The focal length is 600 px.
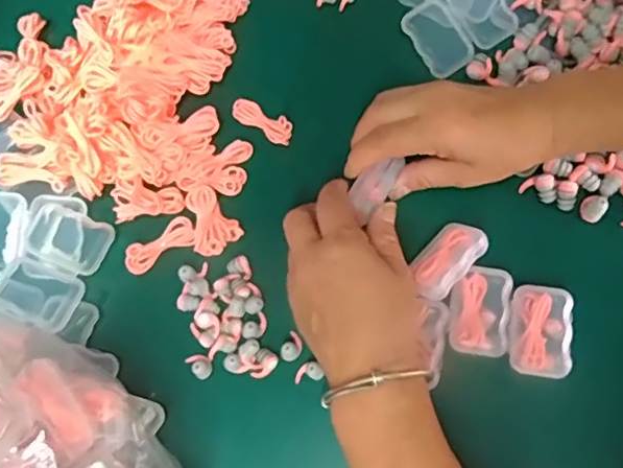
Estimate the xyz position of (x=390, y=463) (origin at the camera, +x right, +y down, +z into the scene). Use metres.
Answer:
(0.036, 0.103, 0.268)

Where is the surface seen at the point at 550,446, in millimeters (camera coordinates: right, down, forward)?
(149, 132, 364)

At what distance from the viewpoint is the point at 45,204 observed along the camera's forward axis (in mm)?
417

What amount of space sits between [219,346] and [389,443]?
0.485ft

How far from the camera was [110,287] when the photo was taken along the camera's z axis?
1.342 feet

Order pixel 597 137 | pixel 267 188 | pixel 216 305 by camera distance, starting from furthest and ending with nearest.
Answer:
pixel 267 188
pixel 216 305
pixel 597 137

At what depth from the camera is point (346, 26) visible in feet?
1.577

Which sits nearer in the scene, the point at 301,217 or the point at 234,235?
the point at 301,217

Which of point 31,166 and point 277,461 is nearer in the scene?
point 277,461

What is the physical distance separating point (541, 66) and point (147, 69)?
281mm

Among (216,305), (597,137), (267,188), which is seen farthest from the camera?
(267,188)

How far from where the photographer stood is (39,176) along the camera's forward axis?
0.422m

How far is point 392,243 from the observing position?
36.4cm

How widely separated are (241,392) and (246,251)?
0.094 meters

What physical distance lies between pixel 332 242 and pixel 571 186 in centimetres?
17.8

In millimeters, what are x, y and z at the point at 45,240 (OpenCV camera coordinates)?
(-178, 5, 416)

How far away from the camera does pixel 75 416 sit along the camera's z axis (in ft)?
1.061

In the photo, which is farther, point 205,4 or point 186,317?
point 205,4

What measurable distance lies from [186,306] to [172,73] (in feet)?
0.542

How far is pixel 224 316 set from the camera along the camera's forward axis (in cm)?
39.1

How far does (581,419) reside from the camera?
1.213 feet

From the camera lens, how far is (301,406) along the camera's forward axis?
1.224 ft

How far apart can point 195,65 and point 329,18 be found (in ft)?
0.393
